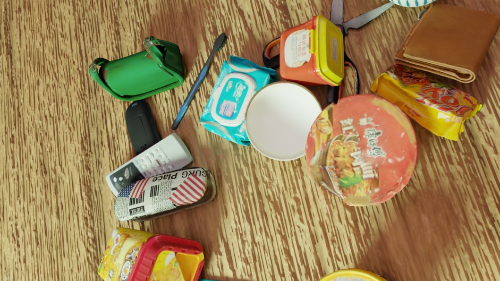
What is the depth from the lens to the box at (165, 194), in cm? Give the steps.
Opposite edges: (114, 208), (215, 180)
Actual size parallel to the image plane ≈ 16.3 cm
Size in the image = √((215 − 114)² + (208 − 180)²) = 105 px
Focal length ≈ 430 px
Distance from the camera = focal length × actual size / size in the image = 430 × 16.3 / 105 = 66.8 cm
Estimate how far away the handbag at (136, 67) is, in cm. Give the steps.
Opposite edges: (93, 79), (179, 49)
Actual size parallel to the image plane ≈ 15.4 cm
Size in the image = √((179 − 93)² + (79 − 49)²) = 91 px
Distance from the camera = focal length × actual size / size in the image = 430 × 15.4 / 91 = 72.8 cm
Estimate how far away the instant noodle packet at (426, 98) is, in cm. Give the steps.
Opposite edges: (377, 76), (463, 131)
Actual size parallel to the image plane ≈ 13.4 cm
Size in the image = √((463 − 377)² + (131 − 76)²) = 102 px
Distance from the camera = focal length × actual size / size in the image = 430 × 13.4 / 102 = 56.5 cm
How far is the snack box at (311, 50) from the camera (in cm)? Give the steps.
Opposite edges: (317, 15), (317, 85)
Actual size parallel to the image plane ≈ 10.1 cm
Size in the image = 85 − 15 = 70 px
Distance from the camera = focal length × actual size / size in the image = 430 × 10.1 / 70 = 62.0 cm
